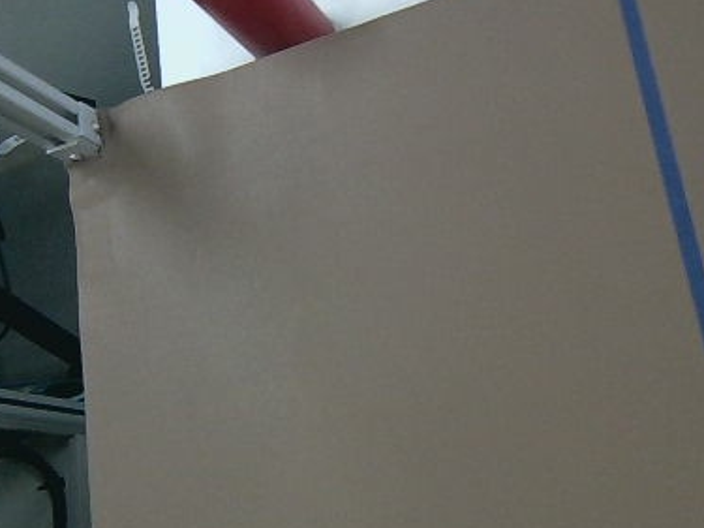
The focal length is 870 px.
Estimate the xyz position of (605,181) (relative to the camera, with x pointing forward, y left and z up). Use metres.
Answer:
(0.489, -0.144, 0.047)

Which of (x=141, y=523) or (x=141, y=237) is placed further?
(x=141, y=237)

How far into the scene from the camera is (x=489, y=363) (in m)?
0.489

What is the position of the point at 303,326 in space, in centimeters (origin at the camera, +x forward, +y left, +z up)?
(54.5, 3.0, -3.9)

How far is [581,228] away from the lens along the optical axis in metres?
0.488

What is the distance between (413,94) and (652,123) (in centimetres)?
15.0

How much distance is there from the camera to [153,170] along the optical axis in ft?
2.054

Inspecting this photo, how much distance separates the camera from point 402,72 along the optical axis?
0.564 meters

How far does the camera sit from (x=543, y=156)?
509 mm

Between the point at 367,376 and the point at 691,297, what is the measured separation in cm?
19.1

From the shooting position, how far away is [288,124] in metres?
0.589

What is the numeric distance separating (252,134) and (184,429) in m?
0.199

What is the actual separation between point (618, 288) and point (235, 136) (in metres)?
0.279

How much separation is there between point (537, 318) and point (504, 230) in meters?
0.057

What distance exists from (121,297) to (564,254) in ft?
0.991

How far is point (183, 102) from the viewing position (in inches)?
24.82

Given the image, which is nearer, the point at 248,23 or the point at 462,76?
the point at 462,76

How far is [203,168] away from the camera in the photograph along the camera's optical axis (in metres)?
0.608

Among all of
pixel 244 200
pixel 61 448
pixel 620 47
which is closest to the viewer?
pixel 620 47

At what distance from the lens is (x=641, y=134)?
19.19 inches

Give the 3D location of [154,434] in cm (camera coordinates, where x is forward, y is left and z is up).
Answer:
(56.9, 12.6, -11.0)

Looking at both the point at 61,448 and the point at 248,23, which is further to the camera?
the point at 61,448

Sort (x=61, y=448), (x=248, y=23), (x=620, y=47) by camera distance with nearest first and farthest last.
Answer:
1. (x=620, y=47)
2. (x=248, y=23)
3. (x=61, y=448)
